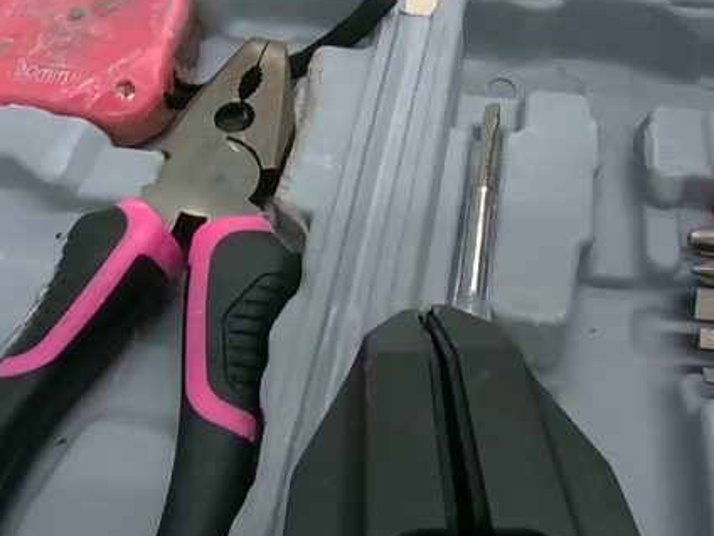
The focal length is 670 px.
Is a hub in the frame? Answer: Nope.
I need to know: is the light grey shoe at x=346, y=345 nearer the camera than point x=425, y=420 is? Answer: There isn't a light grey shoe in this view.
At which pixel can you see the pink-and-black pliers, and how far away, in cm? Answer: x=202, y=230, 13 centimeters
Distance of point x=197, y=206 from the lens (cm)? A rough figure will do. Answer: 14 centimeters.
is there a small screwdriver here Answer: Yep.
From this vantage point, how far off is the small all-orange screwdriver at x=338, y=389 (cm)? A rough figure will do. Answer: I don't see the small all-orange screwdriver anywhere in the frame.
